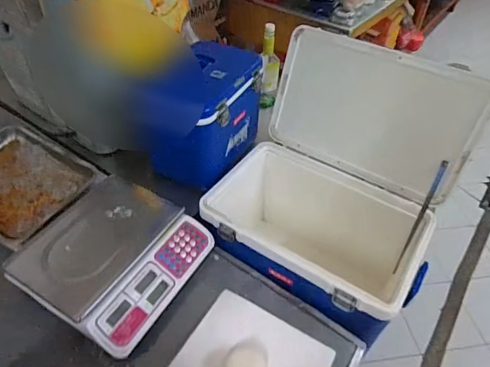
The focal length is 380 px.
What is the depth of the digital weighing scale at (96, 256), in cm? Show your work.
Edge pixels: (159, 196), (62, 319)
Real span: about 34.7 cm
Span in the image = sqrt((159 - 62)^2 + (319 - 196)^2) = 157 px
Distance from the camera = focal length * real span / span in the image = 380 * 34.7 / 157 = 84.0 cm
